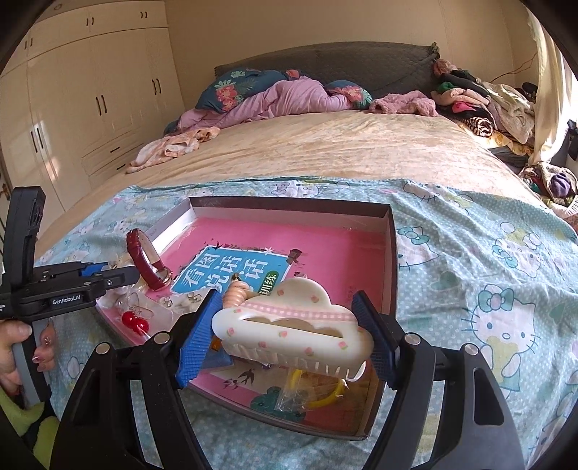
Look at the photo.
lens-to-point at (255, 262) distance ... 23.4 cm
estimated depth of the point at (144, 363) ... 5.3 cm
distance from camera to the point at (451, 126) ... 73.6 cm
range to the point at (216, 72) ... 181.2 cm
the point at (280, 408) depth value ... 11.4 cm
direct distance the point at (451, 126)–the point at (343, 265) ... 104.8 cm
